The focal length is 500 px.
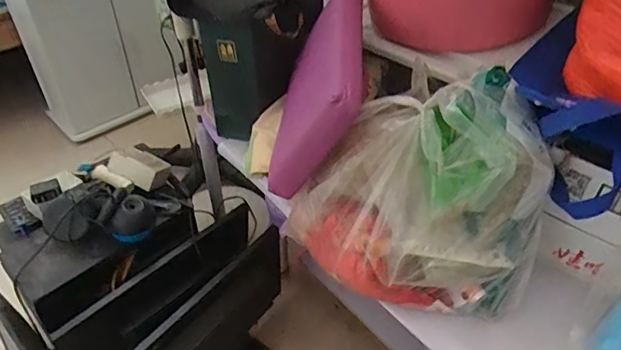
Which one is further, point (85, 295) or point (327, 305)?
point (327, 305)

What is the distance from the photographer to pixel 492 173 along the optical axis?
2.128ft

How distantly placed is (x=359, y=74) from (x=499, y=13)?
1.084 feet

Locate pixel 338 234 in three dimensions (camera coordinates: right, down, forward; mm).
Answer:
(42, 91, 764)

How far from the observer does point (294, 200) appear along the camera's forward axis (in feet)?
2.73

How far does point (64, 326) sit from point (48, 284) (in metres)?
0.10

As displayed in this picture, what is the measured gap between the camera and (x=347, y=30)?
794mm

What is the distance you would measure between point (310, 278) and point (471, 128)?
2.906 ft

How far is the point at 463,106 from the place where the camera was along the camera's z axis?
2.144 ft

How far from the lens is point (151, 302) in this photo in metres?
1.12

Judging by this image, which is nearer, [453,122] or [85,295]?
[453,122]

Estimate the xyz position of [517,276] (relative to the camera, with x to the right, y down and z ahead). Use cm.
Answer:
(30.9, 15.2, 75.5)

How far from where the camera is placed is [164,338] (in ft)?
3.40

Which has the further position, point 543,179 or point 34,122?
point 34,122

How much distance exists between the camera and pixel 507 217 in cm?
69.8

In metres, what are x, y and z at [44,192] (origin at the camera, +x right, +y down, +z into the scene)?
(-0.565, 0.036, 1.072)

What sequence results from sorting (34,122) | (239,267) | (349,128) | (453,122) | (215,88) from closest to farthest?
(453,122), (349,128), (215,88), (239,267), (34,122)

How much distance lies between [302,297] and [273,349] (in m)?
0.16

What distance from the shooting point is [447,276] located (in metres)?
0.73

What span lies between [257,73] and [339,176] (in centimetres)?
37.6

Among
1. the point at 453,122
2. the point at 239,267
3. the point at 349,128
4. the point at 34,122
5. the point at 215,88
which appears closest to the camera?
the point at 453,122

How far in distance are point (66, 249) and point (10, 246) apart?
0.18 m

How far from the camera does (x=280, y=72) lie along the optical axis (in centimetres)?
105.9
